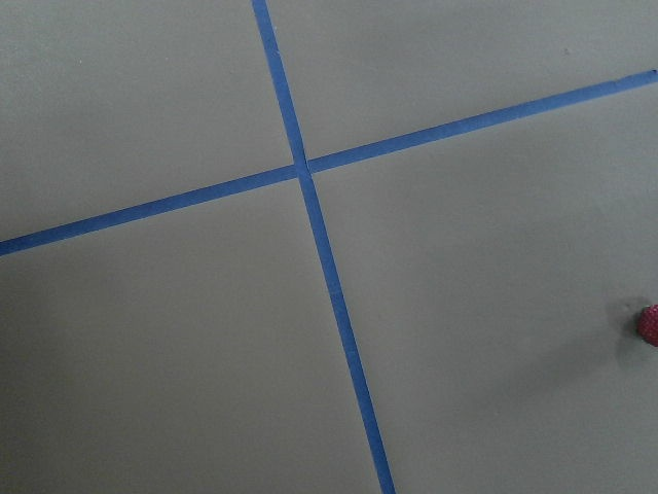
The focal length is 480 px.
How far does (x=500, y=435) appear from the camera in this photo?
0.355m

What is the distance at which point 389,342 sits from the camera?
0.351 m

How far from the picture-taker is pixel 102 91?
340mm

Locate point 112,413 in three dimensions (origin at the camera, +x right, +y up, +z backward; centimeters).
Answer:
(-15.9, -12.0, -35.1)

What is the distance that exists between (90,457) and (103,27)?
31.2cm

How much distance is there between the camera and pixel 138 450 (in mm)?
352

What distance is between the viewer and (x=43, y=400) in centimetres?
35.0

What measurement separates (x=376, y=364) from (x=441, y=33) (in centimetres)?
24.3

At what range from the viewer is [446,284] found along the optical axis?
0.349 metres

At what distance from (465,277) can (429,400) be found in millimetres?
95

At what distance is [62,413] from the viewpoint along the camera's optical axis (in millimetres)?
351

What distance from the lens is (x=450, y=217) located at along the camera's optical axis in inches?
13.65

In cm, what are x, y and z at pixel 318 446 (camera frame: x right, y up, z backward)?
(-0.8, -14.5, -35.4)

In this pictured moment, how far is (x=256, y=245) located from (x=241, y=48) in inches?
5.51

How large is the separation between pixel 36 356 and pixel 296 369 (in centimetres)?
19.0

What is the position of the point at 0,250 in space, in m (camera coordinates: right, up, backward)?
(-0.238, -0.001, -0.344)

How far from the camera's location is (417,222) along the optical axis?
0.347 metres
